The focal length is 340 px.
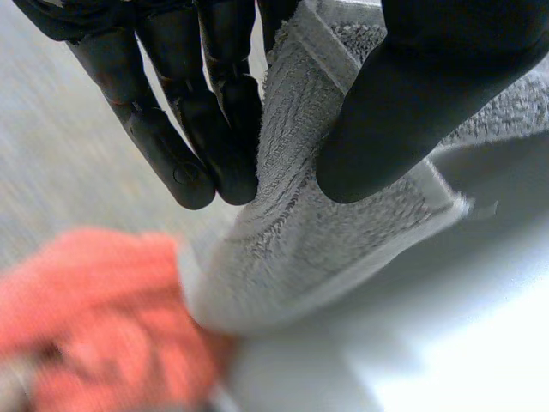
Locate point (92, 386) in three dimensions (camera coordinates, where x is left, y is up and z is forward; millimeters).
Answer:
(118, -114, 215)

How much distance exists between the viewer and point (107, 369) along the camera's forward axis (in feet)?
0.721

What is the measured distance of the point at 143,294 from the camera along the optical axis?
268mm

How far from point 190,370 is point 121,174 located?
386 mm

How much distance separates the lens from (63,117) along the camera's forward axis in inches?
20.20

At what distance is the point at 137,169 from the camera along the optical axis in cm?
54.1

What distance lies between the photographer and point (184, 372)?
240 millimetres

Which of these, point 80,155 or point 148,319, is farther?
point 80,155

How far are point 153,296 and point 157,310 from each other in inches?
0.54

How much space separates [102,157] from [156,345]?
0.379 meters

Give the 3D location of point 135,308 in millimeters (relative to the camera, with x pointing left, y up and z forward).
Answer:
(106, -76, 254)

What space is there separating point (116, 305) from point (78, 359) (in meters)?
0.041

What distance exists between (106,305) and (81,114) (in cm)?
38.6

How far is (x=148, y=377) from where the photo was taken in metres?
0.219

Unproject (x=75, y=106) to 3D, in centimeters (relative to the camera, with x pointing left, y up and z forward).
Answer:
(30.9, 15.8, 51.7)

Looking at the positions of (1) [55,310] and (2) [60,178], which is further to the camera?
(2) [60,178]

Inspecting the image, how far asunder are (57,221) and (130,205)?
108mm

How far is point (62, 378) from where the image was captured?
219mm

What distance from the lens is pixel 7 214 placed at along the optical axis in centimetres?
49.8

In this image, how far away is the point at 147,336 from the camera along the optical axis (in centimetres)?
24.3

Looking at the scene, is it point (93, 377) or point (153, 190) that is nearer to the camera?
point (93, 377)
